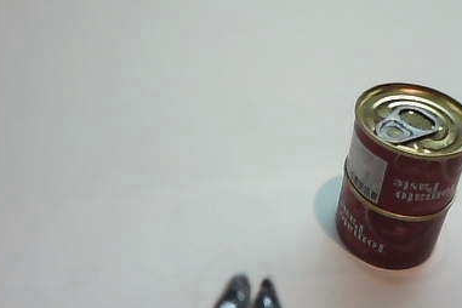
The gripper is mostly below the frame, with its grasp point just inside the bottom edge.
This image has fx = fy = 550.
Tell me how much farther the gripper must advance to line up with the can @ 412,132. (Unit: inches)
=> 5.3 inches
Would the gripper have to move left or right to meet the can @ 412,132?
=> right
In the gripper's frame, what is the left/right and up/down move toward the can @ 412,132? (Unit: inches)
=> right 2.2 inches and down 2.3 inches
